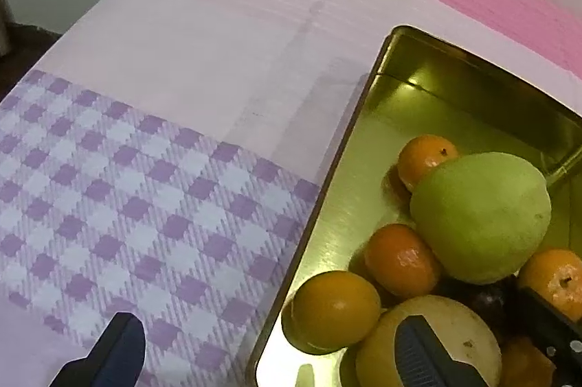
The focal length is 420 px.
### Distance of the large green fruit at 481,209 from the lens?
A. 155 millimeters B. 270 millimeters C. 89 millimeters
A

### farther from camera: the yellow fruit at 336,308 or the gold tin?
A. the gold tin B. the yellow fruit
A

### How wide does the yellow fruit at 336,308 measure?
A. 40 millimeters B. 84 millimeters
A

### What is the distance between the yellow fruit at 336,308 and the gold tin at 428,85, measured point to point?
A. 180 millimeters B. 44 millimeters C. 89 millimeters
A

